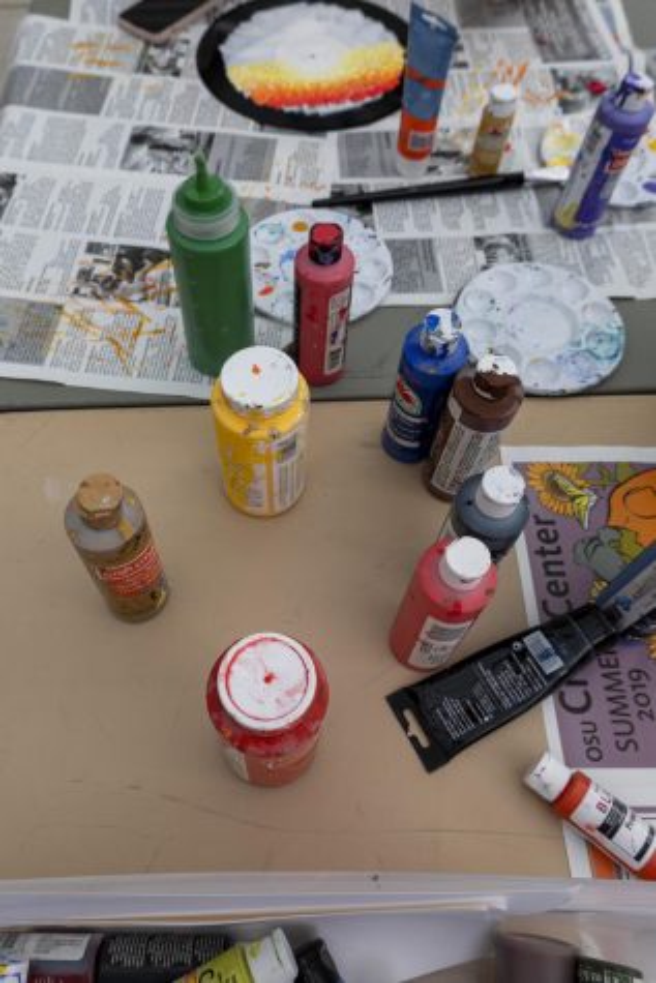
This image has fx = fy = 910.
How much is the width of the green paint bottle near x=212, y=267? Give it in centimetres. No need to be exact. Use a full sentence. Measured across, the green paint bottle near x=212, y=267 comes to 6 cm.
How much is the width of the yellow can with white cap near x=261, y=429? Give it in centimetres. No need to be exact. Use a full sentence. Measured across, the yellow can with white cap near x=261, y=429 comes to 7 cm.
How much is the width of the red acrylic paint bottle near x=323, y=303? Give it in centimetres. No need to be exact. Use a full sentence. Measured across, the red acrylic paint bottle near x=323, y=303 comes to 4 cm.
Which is bigger, the white plastic palette near x=543, y=325 or the yellow can with white cap near x=261, y=429? Use a full sentence. Going by longest dimension, the larger of the yellow can with white cap near x=261, y=429 and the white plastic palette near x=543, y=325 is the white plastic palette.
Which is farther away in this picture, the white plastic palette near x=543, y=325 or the green paint bottle near x=212, y=267? Use a full sentence. Of the pair the white plastic palette near x=543, y=325 and the green paint bottle near x=212, y=267, the one farther out is the white plastic palette.
Longest side of the paintbrush near x=448, y=187 — how long? Give it in centimetres. No need to be exact. Use a full sentence. The physical length of the paintbrush near x=448, y=187 comes to roughly 26 cm.
In the real world which is larger: the red acrylic paint bottle near x=323, y=303 or the green paint bottle near x=212, y=267? Use a full sentence. Of the red acrylic paint bottle near x=323, y=303 and the green paint bottle near x=212, y=267, the bigger one in real life is the green paint bottle.
Which is nearer in depth, the paintbrush near x=448, y=187 or the yellow can with white cap near x=261, y=429? Use a full sentence. Comparing how far the paintbrush near x=448, y=187 and the yellow can with white cap near x=261, y=429 are from the camera, the nearer is the yellow can with white cap.
